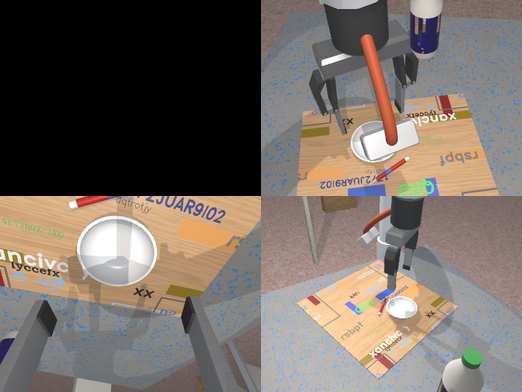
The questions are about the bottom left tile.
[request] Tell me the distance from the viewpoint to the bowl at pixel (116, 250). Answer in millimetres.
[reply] 213mm
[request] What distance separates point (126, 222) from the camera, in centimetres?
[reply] 18.3cm
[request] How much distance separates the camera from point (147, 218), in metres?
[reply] 0.191m
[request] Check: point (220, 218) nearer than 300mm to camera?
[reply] yes
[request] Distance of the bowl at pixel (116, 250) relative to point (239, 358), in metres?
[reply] 1.746m
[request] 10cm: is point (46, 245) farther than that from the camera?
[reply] yes
